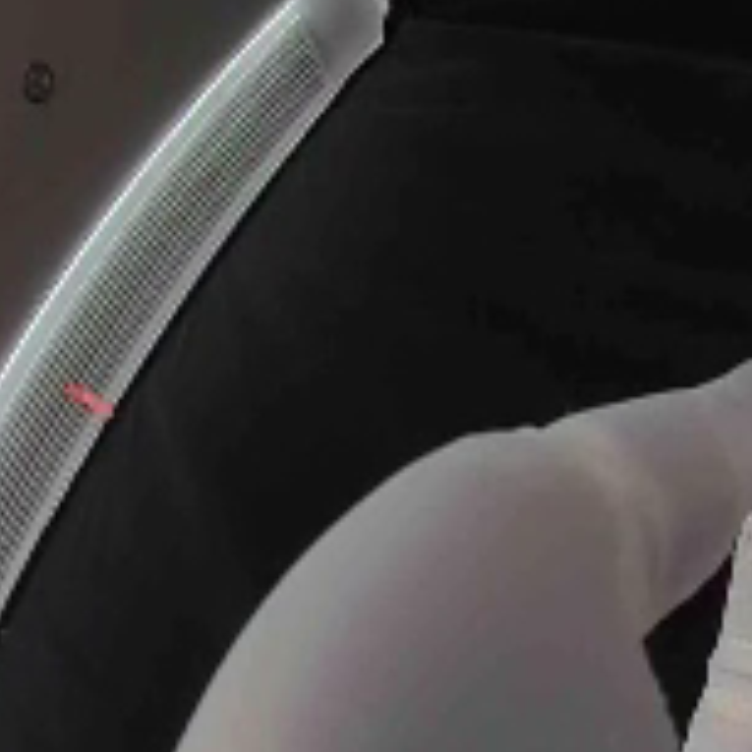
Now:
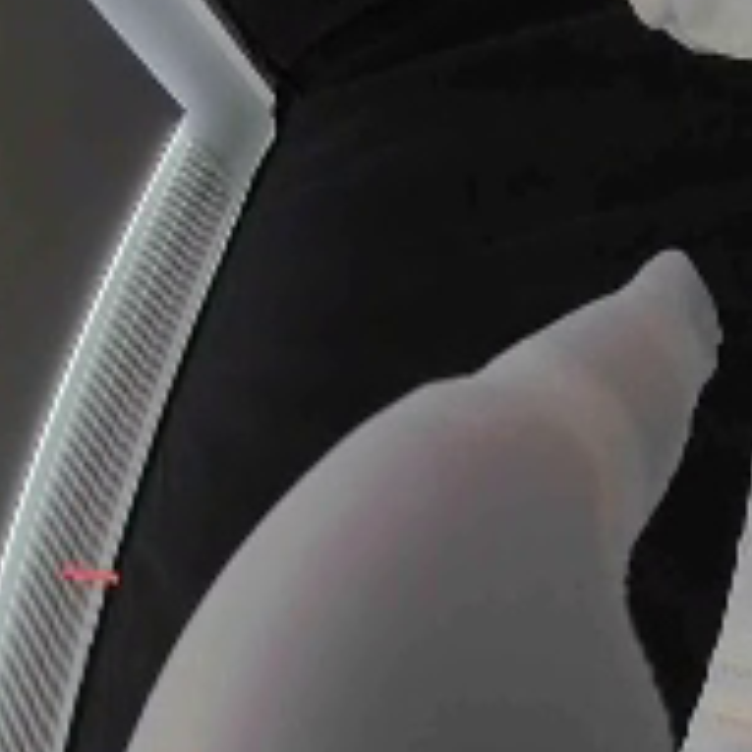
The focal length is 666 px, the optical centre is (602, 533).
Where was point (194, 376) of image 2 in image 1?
[242, 249]
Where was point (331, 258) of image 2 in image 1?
[404, 192]
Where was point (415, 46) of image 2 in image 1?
[538, 17]
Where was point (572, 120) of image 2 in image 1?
[672, 159]
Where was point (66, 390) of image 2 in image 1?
[115, 214]
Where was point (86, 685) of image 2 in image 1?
[63, 507]
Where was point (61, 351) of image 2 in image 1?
[120, 174]
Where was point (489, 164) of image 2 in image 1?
[580, 167]
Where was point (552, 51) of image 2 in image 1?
[670, 80]
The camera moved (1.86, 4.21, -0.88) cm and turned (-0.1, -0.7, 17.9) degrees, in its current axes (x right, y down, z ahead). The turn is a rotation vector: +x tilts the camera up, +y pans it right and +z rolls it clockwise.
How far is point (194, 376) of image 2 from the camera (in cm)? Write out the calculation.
Same point in image 1: (242, 249)
Lens distortion: too large to triangulate
Depth ≈ 125.4 cm
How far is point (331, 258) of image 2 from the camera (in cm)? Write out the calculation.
Same point in image 1: (404, 192)
Lens distortion: too large to triangulate
Depth ≈ 113.6 cm
